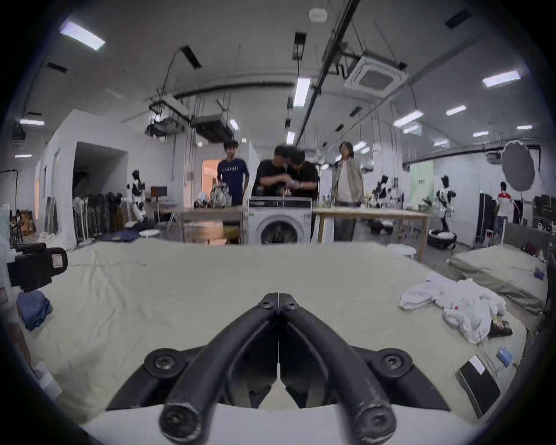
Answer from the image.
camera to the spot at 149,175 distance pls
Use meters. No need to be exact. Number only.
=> 4.35
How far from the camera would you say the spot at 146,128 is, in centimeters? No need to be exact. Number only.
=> 398
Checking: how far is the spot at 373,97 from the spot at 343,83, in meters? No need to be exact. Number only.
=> 1.63
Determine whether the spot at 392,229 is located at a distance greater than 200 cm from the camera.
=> Yes.
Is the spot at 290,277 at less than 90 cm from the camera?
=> Yes.
